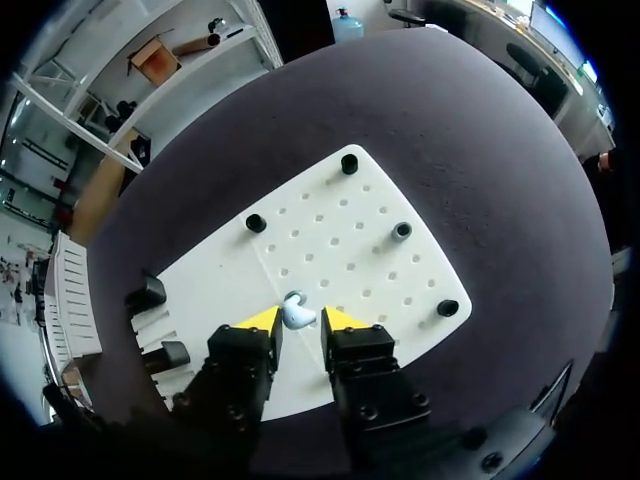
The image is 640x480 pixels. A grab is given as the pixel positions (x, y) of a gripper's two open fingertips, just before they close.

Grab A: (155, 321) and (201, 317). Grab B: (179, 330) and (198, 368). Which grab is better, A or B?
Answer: B

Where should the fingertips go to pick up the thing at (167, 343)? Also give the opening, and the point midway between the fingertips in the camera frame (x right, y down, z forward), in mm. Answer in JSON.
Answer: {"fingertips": [[176, 326], [196, 375]], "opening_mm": 45, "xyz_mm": [-100, 97, 133]}

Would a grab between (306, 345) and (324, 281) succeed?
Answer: Yes

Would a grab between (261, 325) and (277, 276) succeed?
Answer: No

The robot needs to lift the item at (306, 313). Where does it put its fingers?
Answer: [[284, 339], [322, 280]]

